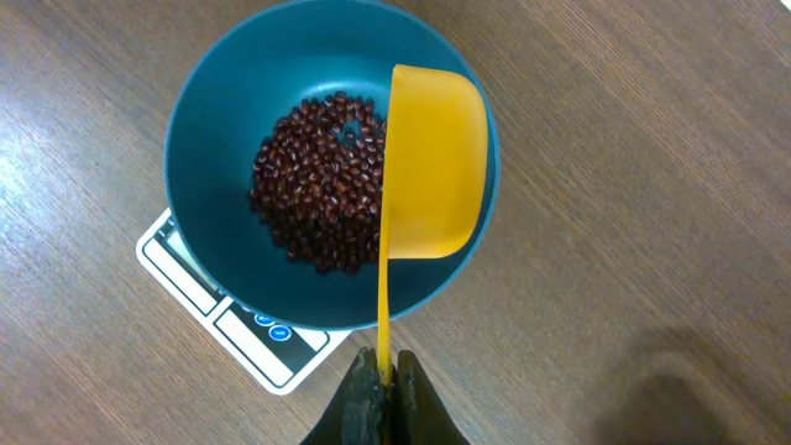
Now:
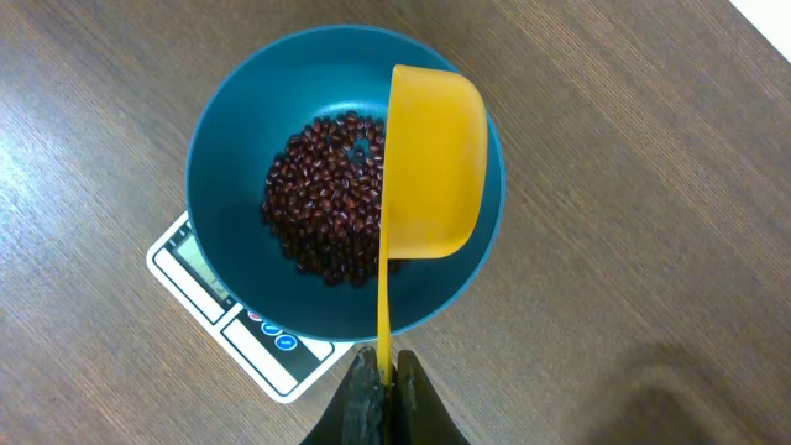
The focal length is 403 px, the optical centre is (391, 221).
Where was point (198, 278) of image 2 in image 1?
[189, 269]
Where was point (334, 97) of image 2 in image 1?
[321, 75]
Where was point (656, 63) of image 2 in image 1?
[663, 33]
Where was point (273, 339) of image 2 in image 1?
[267, 330]
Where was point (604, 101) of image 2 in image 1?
[608, 76]
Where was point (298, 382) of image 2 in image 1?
[293, 373]
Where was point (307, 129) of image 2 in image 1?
[294, 111]
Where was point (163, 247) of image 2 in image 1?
[153, 238]
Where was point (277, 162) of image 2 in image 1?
[264, 147]
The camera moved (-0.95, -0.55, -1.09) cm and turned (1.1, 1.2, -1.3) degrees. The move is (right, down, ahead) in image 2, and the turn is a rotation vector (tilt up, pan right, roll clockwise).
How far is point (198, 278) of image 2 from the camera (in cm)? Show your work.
In image 1: (189, 269)
Lens distortion: small
With the camera's turn undone = (189, 269) rotated by (-1.1, -1.2, 1.3) degrees = (177, 273)
Disparity in x = 177 - 198 = -21 px
Pixels from centre = 177 - 391 = -214 px
Depth = (focal length * move right - pixels from centre * move ahead) / disparity = (403 * (-0.95) - (-214) * (-1.09)) / (-21) = (-382.85 - 233.26) / (-21) = -616.11 / (-21) = 29.3 cm
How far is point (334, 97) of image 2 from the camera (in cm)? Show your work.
In image 1: (321, 75)
Lens distortion: small
With the camera's turn undone = (321, 75) rotated by (-1.1, -1.2, 1.3) degrees = (316, 82)
Disparity in x = 316 - 334 = -18 px
Pixels from centre = 316 - 391 = -75 px
Depth = (focal length * move right - pixels from centre * move ahead) / disparity = (403 * (-0.95) - (-75) * (-1.09)) / (-18) = (-382.85 - 81.75) / (-18) = -464.6 / (-18) = 25.8 cm
